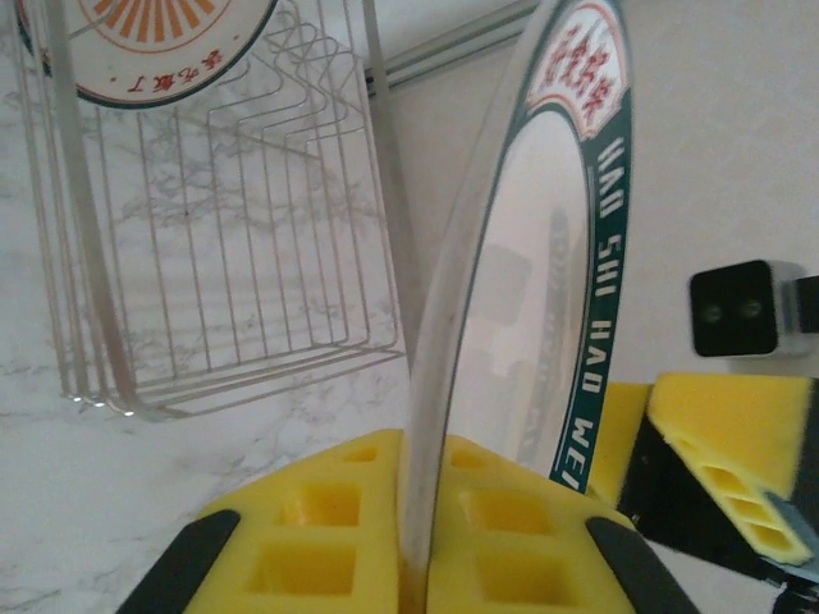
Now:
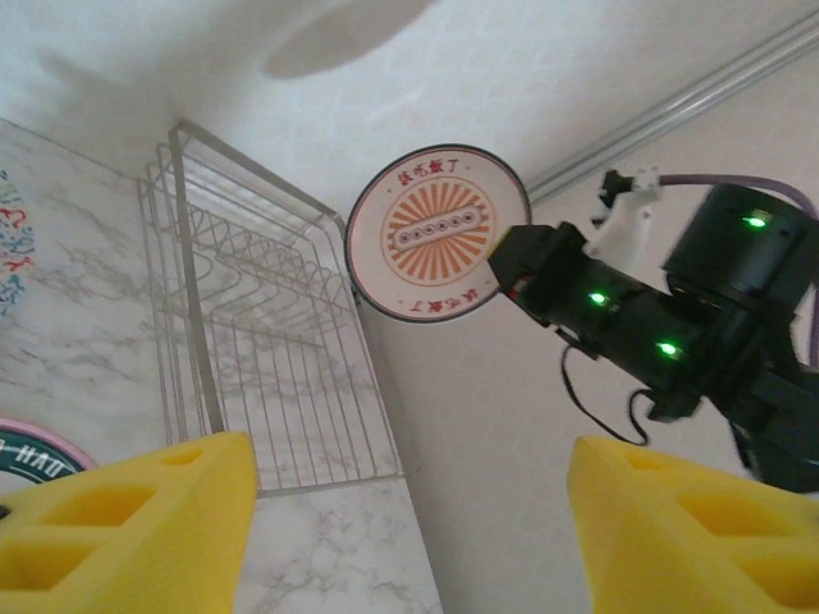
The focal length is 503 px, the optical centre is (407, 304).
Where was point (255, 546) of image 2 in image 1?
[202, 429]
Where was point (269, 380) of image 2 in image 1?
[236, 201]
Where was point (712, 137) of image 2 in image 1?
out of view
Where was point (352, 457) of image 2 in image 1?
[340, 305]
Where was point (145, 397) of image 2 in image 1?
[20, 224]
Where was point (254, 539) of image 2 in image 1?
[201, 420]
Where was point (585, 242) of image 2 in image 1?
moved
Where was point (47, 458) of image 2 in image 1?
out of view
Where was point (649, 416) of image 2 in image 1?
moved
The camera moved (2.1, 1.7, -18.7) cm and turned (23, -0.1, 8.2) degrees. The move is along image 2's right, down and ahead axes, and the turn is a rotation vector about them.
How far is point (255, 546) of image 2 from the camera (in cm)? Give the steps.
Same point in image 1: (202, 429)
Lens distortion: small
Corrected for the turn = (202, 429) rotated by (-23, 0.1, -8.2) degrees = (197, 720)
Parallax in y = 720 - 546 = 174 px
Pixels from centre = 720 - 304 = 416 px
Depth = (focal length · move down - pixels from centre · move ahead) / parallax = (503 · 1.7 - 416 · (-18.7)) / 174 = (855.1 - (-7779.2)) / 174 = 8634.3 / 174 = 49.6 cm
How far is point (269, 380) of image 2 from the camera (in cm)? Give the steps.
Same point in image 1: (236, 201)
Lens distortion: small
Corrected for the turn = (236, 201) rotated by (-23, 0.1, -8.2) degrees = (237, 431)
Parallax in y = 431 - 380 = 51 px
Pixels from centre = 431 - 304 = 127 px
Depth = (focal length · move down - pixels from centre · move ahead) / parallax = (503 · 1.7 - 127 · (-18.7)) / 51 = (855.1 - (-2374.9)) / 51 = 3230 / 51 = 63.3 cm
